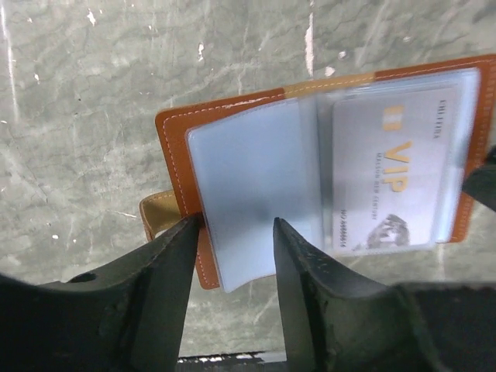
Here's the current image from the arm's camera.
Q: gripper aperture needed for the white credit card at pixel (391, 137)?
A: 5.7 centimeters
